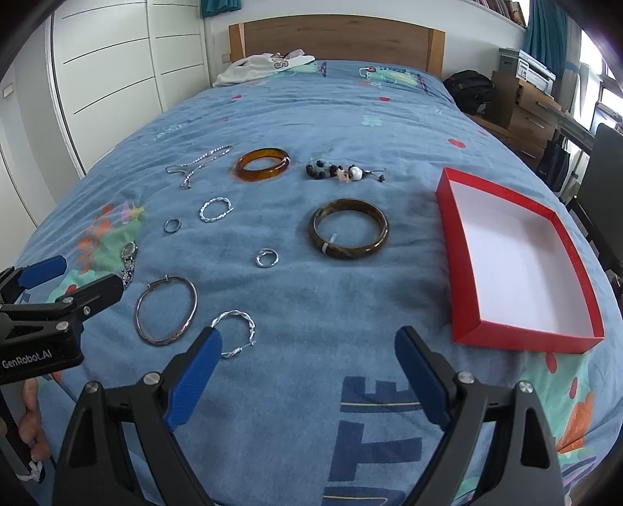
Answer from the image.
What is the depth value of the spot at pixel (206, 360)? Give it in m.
~0.091 m
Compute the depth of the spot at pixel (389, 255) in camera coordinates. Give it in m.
~0.199 m
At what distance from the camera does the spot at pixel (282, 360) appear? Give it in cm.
~15.1 cm
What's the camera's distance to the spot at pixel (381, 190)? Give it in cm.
~25.7 cm
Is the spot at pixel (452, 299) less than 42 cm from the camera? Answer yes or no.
yes
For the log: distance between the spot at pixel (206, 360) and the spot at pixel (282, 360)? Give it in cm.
~7.0 cm
